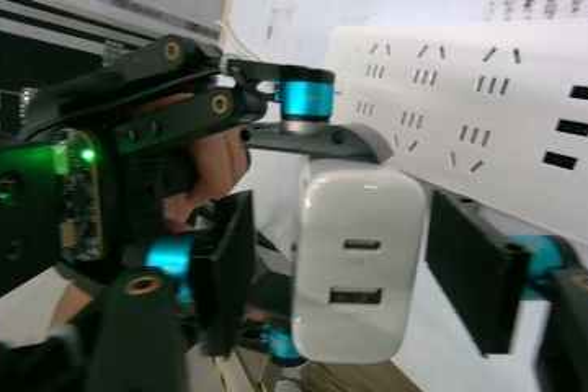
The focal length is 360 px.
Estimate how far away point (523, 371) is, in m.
0.18
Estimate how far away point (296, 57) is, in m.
0.37
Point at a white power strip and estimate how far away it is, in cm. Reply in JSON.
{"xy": [516, 106], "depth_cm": 16.3}
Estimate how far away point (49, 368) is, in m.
0.07
